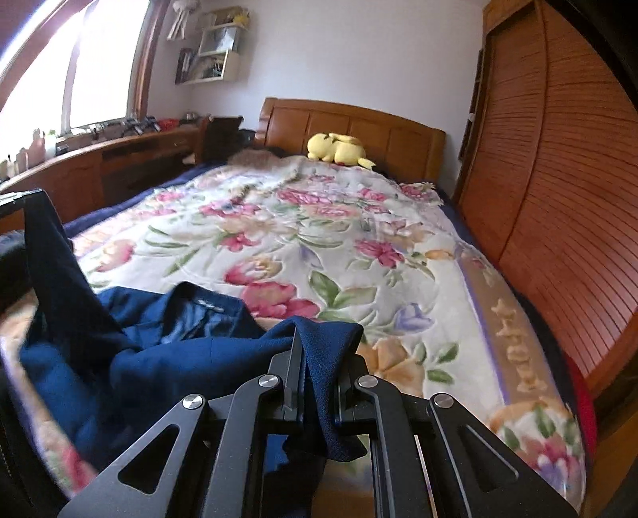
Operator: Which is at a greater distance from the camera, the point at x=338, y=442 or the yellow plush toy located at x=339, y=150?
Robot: yellow plush toy located at x=339, y=150
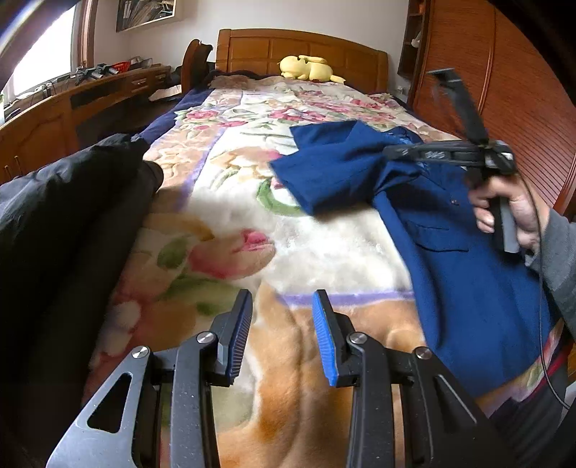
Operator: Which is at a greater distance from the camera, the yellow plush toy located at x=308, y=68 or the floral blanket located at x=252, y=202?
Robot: yellow plush toy
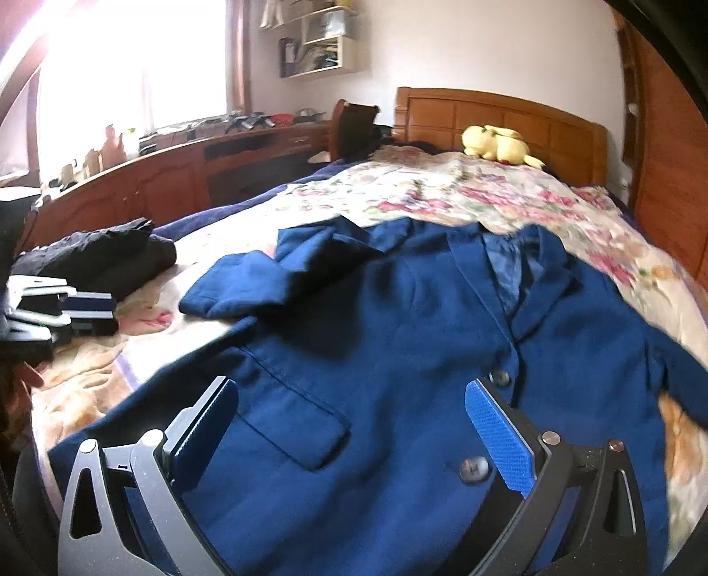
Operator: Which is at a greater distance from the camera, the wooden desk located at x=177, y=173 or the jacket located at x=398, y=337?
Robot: wooden desk
